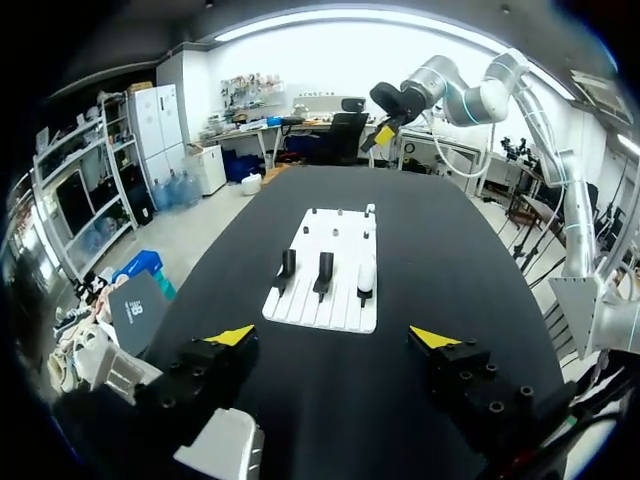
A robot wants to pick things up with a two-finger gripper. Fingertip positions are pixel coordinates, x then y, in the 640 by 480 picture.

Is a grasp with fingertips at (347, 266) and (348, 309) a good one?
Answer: No

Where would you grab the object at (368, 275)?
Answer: [[349, 286], [380, 287]]

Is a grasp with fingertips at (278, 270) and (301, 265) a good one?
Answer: Yes

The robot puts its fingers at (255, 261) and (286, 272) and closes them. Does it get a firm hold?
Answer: No

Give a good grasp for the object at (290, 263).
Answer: [[269, 273], [305, 280]]

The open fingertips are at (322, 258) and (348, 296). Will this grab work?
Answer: No

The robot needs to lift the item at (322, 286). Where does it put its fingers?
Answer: [[311, 281], [338, 283]]

